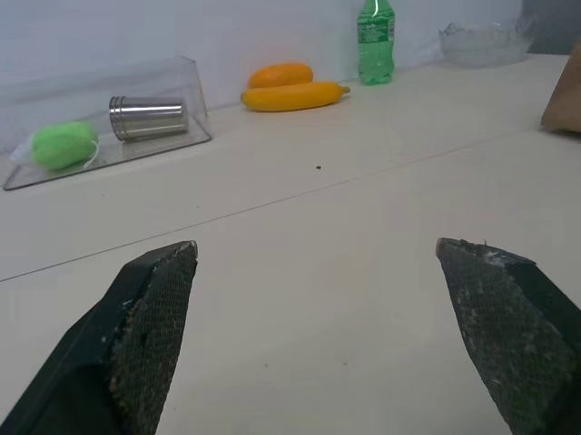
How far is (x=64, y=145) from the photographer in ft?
1.329

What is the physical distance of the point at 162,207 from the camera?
1.013 feet

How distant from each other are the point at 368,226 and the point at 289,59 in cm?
48.9

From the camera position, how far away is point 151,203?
319mm

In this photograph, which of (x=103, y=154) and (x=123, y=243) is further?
(x=103, y=154)

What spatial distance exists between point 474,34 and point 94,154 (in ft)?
2.076

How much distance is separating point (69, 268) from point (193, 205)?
104 mm

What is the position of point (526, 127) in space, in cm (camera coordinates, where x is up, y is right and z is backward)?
(9.4, 23.8, -35.9)

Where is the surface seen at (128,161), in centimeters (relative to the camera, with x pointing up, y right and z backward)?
(7.0, -19.7, -42.8)

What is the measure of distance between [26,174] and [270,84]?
36.7 cm

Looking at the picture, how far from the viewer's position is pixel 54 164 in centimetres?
40.9

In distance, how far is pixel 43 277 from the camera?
23.7 centimetres

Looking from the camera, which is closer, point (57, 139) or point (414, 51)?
point (57, 139)

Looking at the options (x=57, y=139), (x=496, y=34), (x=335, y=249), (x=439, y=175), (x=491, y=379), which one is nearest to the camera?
(x=491, y=379)

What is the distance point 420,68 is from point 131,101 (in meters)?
0.545

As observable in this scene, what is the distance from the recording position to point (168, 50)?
548 mm

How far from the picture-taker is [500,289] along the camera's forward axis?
0.240 ft

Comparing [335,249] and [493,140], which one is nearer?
[335,249]

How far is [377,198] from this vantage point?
0.898ft

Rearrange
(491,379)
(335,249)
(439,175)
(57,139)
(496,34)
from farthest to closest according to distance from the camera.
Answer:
(496,34) → (57,139) → (439,175) → (335,249) → (491,379)

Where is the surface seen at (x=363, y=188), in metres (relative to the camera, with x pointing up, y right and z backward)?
(0.025, 0.058, -0.290)

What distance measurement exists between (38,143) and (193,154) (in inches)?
6.81

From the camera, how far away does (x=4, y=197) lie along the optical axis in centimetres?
37.9
